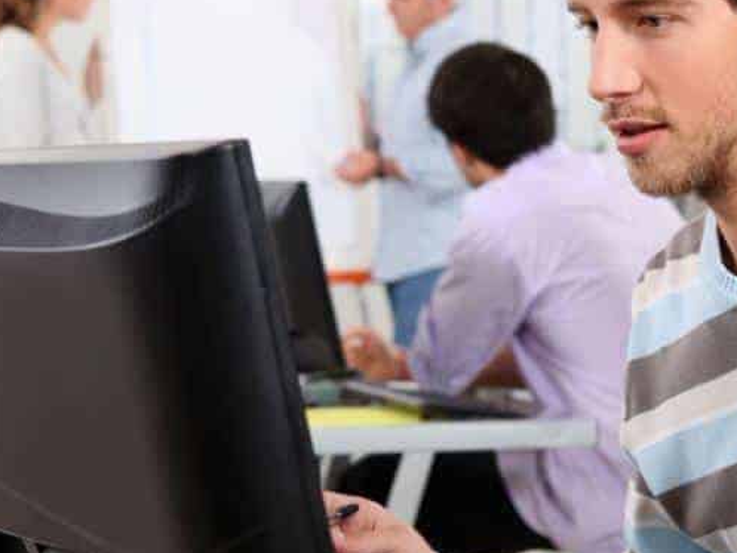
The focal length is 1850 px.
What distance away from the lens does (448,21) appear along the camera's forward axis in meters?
5.25

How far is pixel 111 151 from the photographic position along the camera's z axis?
84cm

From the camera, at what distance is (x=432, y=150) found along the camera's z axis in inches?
203

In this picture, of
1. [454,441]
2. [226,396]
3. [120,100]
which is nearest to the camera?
[226,396]

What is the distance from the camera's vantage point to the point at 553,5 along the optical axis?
5287mm

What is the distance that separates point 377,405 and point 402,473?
0.41 ft

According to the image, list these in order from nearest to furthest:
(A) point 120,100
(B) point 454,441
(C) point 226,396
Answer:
(C) point 226,396
(B) point 454,441
(A) point 120,100

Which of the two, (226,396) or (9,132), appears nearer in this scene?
(226,396)

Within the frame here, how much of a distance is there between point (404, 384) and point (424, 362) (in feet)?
0.27

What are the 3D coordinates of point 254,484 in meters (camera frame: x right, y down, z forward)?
(-0.05, 0.09, 0.80)

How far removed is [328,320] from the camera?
3.10 metres

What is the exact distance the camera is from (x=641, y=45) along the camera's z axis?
117cm

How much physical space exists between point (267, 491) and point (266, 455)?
0.7 inches

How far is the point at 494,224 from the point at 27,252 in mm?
2374

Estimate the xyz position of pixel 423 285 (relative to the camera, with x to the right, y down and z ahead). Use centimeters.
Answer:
(15, 3, 520)

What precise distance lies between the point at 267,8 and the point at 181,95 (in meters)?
0.35

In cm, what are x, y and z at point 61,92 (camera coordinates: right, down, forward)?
(-79, -47, 480)

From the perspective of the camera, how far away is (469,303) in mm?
3220

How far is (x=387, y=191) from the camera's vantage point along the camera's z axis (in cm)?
521

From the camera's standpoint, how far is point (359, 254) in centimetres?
503

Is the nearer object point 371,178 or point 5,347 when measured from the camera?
point 5,347

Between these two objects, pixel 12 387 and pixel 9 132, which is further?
pixel 9 132

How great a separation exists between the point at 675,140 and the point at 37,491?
494 millimetres
